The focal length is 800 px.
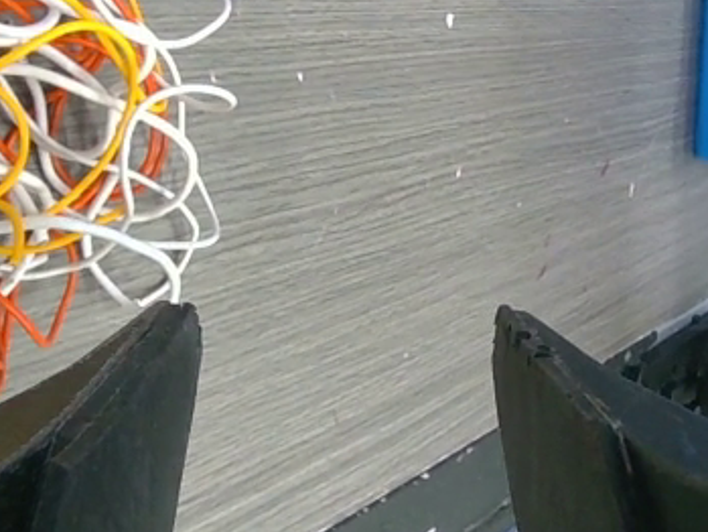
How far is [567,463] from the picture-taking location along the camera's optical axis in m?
0.101

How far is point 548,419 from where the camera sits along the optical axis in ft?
0.361

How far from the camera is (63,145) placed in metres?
0.210

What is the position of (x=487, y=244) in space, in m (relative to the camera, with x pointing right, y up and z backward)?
(0.059, 0.010, -0.353)

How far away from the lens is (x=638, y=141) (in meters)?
0.438

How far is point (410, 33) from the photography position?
0.294 m

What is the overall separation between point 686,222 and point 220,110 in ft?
1.201

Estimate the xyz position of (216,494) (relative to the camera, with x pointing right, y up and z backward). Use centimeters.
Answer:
(-4.6, -7.6, -27.0)

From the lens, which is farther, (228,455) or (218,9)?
(228,455)

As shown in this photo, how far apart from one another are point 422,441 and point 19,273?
8.10 inches

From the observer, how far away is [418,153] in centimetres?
31.0

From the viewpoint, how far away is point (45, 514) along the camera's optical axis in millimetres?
78

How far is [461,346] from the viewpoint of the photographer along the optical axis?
35.3 cm

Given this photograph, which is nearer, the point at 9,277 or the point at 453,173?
the point at 9,277

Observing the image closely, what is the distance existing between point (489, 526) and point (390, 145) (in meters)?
0.206

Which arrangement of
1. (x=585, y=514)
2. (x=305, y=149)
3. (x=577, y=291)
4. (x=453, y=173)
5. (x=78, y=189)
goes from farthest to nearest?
(x=577, y=291) → (x=453, y=173) → (x=305, y=149) → (x=78, y=189) → (x=585, y=514)

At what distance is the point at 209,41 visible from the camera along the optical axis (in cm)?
23.4

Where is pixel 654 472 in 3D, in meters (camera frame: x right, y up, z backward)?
(0.028, -0.019, -0.074)

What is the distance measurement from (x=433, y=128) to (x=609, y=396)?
0.226 metres

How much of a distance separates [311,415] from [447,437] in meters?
0.088

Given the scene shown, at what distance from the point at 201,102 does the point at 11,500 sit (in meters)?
0.180

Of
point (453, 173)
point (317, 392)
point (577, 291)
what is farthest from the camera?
point (577, 291)

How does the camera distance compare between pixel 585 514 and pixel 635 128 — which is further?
pixel 635 128
